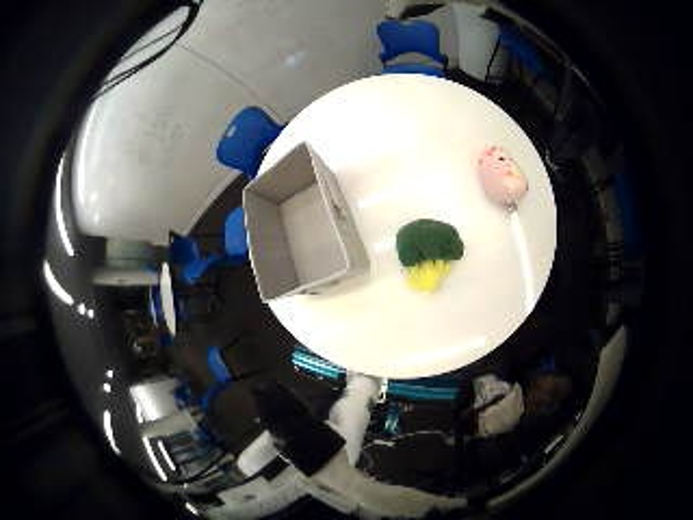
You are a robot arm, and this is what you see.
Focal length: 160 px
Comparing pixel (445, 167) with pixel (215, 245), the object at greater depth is pixel (215, 245).
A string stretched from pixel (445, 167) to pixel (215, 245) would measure 2813 millimetres.
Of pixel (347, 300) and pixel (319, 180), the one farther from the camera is pixel (347, 300).
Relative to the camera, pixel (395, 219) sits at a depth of 394 millimetres.
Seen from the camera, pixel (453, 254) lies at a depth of 268 millimetres.
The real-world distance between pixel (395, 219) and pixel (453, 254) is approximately 172 millimetres.
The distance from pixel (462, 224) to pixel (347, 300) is 347 millimetres.
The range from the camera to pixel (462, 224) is 327 millimetres.
